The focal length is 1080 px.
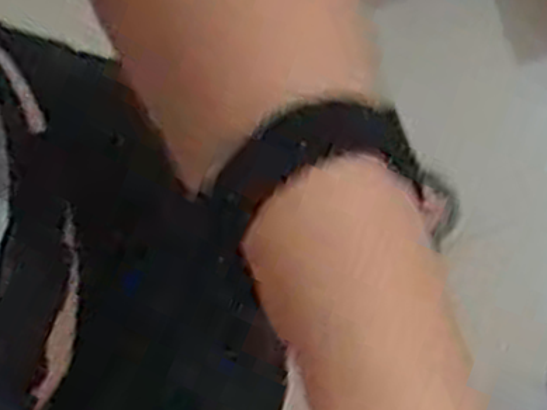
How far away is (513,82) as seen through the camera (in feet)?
5.24

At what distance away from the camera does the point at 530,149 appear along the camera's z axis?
1.63 m

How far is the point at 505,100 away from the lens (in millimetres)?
1615

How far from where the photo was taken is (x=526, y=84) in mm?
1595

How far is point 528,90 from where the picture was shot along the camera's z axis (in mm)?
1596

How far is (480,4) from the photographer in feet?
4.91
